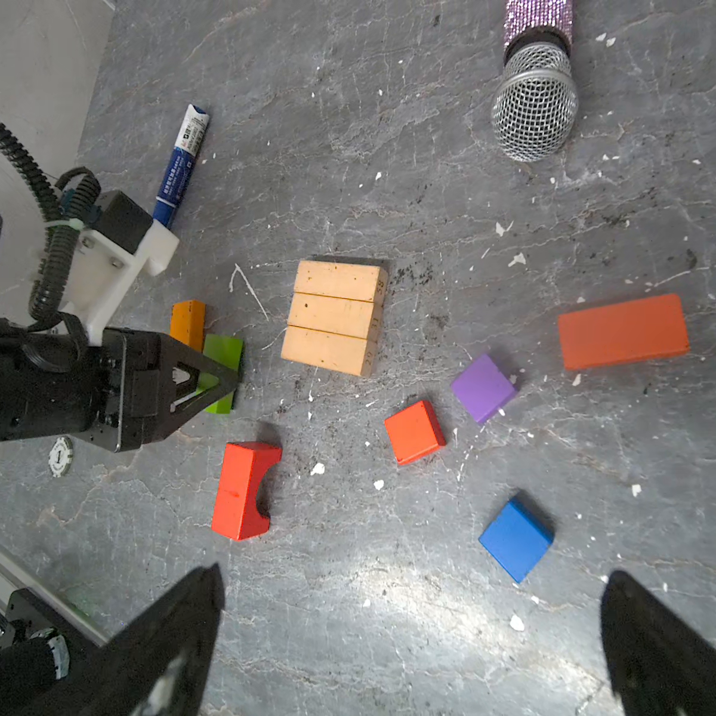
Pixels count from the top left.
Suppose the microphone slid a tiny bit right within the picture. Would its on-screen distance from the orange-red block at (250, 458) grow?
yes

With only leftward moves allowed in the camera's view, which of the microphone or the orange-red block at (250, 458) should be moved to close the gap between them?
the microphone

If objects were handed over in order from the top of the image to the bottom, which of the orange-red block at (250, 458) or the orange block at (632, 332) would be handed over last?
the orange-red block

